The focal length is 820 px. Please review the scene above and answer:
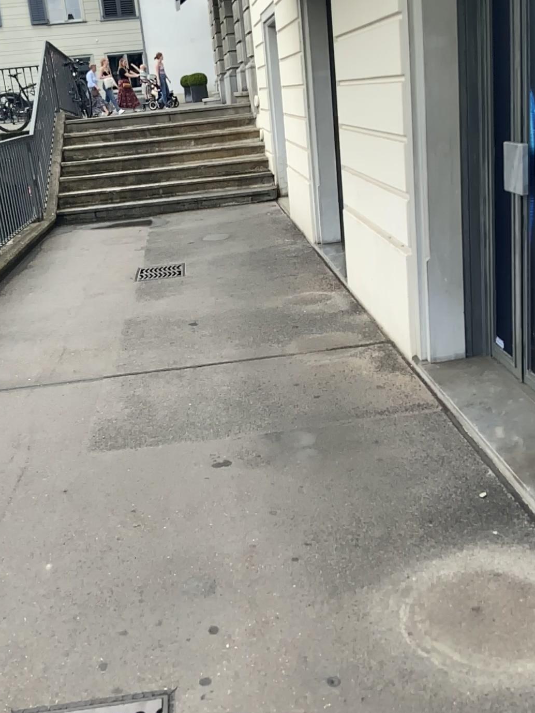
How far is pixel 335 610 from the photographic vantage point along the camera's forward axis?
2.36 meters

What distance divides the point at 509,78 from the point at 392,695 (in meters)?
2.44

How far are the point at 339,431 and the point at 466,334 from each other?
95 cm

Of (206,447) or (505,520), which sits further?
(206,447)

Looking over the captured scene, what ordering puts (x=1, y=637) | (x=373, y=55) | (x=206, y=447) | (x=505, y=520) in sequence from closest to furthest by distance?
(x=1, y=637), (x=505, y=520), (x=206, y=447), (x=373, y=55)

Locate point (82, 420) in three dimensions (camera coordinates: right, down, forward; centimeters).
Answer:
(-87, 30, 388)

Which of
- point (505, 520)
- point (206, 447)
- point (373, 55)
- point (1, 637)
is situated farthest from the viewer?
point (373, 55)

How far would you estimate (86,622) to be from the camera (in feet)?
7.93

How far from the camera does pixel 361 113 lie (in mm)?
4586

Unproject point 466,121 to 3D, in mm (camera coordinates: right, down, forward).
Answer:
(905, -1066, 3697)

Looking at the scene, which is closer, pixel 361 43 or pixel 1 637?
pixel 1 637

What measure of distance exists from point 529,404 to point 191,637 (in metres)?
1.88

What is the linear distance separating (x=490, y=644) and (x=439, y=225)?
2.18 m

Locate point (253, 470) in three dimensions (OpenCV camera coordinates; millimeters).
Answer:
(-55, 442, 3229)

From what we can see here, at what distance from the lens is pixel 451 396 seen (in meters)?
3.65

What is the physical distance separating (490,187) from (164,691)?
8.53 ft

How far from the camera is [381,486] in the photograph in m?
3.00

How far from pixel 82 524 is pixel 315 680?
1.16m

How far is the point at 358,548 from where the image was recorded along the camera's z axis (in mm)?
2645

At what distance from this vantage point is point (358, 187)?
491 cm

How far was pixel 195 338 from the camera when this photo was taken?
16.1 ft

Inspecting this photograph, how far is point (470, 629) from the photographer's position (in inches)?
86.9
